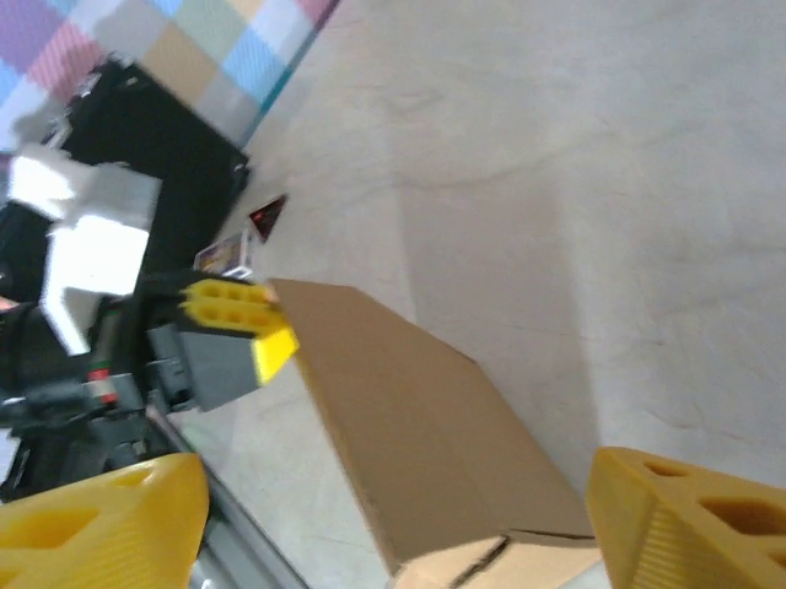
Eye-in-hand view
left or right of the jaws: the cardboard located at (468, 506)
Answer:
I'm going with right.
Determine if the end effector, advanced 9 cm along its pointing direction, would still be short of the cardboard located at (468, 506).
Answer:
no
